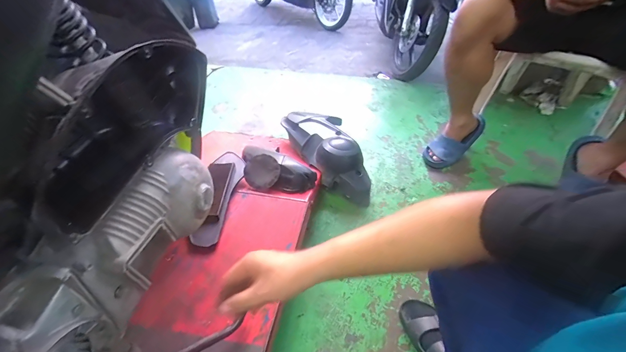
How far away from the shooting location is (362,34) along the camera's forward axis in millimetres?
2378

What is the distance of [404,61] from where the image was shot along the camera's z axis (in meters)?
1.695

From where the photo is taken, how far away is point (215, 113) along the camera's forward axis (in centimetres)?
155.2

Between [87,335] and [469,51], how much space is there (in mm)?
1040

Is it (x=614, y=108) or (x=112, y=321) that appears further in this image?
(x=614, y=108)

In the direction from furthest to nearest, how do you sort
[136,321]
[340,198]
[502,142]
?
[502,142], [340,198], [136,321]

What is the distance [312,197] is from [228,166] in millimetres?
302

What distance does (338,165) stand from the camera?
3.323 ft

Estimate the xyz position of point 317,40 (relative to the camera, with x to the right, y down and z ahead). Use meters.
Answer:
(0.033, -1.053, 2.222)

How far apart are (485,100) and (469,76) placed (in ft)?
0.562

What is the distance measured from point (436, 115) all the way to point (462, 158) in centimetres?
29.4

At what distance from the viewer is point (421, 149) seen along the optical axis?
3.935 ft

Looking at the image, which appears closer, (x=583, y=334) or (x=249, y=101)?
(x=583, y=334)

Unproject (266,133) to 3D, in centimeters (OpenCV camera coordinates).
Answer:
(-21.4, -20.0, 133.1)

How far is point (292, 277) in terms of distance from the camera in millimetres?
372

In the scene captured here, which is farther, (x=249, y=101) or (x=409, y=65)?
(x=409, y=65)

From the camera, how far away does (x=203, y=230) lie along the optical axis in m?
0.786

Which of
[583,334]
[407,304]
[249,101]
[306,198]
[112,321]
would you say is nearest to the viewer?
[583,334]

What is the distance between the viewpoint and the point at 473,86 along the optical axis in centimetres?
99.2

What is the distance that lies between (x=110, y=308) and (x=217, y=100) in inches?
53.63

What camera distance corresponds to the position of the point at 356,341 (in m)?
0.736

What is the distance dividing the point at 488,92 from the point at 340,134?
1.750ft

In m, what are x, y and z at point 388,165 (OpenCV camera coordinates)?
(0.305, -0.044, 1.150)
